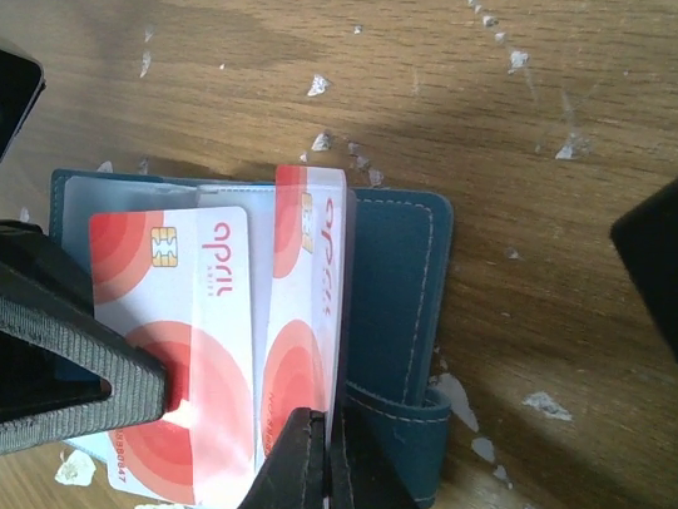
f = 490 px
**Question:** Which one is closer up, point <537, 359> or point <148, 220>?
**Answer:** Point <537, 359>.

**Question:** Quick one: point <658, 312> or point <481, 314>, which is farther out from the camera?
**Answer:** Point <481, 314>.

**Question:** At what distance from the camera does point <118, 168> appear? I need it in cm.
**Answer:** 18.6cm.

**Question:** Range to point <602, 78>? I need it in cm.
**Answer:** 9.0cm.

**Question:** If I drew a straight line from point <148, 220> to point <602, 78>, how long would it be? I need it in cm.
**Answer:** 11.5cm.

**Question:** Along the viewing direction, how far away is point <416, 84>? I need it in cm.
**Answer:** 11.2cm.

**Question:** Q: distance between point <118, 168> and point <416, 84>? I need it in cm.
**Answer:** 12.6cm.

